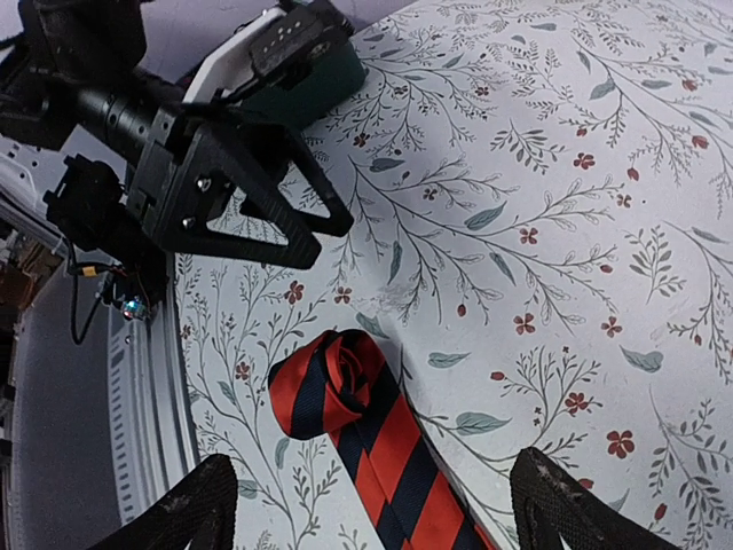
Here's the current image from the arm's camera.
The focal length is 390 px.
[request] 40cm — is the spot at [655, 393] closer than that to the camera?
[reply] Yes
